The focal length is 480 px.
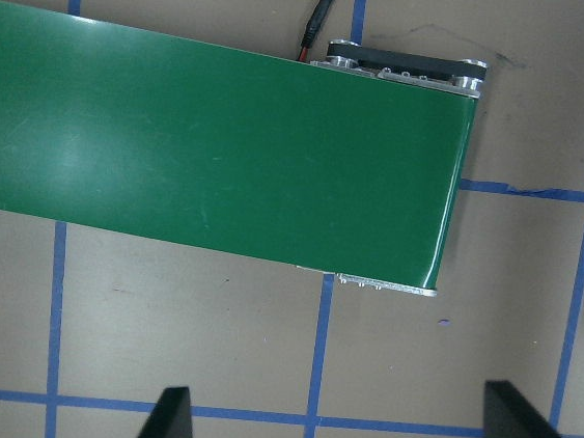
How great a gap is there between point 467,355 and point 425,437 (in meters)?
0.091

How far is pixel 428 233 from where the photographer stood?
1.209ft

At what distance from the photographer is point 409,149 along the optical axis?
1.183ft

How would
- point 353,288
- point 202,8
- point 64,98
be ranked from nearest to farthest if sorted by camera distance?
point 64,98
point 202,8
point 353,288

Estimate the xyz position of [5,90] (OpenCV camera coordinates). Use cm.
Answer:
(-20.9, -9.4, 35.2)

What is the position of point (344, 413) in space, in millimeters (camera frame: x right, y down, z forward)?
(51, 188, 464)

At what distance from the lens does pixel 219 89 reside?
0.354m

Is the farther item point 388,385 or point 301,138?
point 388,385

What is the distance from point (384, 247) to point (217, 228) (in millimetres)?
129

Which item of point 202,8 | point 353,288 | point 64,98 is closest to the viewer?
point 64,98

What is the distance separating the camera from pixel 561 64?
1.387 feet

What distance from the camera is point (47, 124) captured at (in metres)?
0.356

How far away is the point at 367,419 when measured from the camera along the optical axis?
0.465 metres

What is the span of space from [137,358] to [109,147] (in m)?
0.206

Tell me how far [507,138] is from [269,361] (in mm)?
302

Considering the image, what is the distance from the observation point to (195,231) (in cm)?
36.7

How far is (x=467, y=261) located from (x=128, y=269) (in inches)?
12.33

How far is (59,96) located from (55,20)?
5.4 cm

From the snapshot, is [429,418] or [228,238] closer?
[228,238]

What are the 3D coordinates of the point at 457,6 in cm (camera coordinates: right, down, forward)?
(14.5, -18.6, 41.4)

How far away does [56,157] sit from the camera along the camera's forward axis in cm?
35.9

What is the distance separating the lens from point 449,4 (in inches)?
16.30

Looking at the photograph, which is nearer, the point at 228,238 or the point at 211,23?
the point at 228,238
